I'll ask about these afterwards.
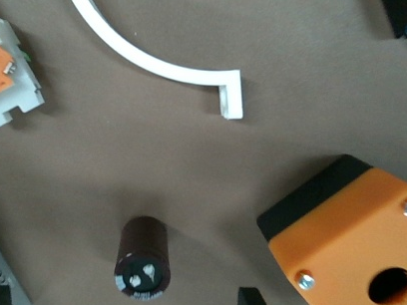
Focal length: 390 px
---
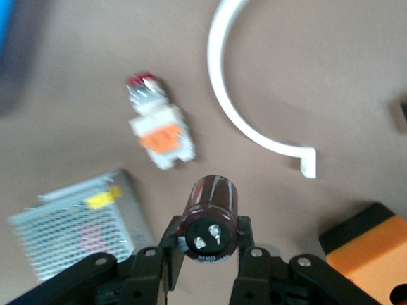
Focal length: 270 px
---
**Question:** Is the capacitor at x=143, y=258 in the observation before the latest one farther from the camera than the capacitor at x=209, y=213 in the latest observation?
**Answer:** Yes

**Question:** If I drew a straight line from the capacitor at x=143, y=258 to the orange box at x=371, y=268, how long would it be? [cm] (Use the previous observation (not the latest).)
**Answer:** 11.0

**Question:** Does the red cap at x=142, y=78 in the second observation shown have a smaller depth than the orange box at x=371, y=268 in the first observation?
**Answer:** No

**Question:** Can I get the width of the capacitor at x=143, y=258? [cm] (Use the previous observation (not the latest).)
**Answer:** 2.7

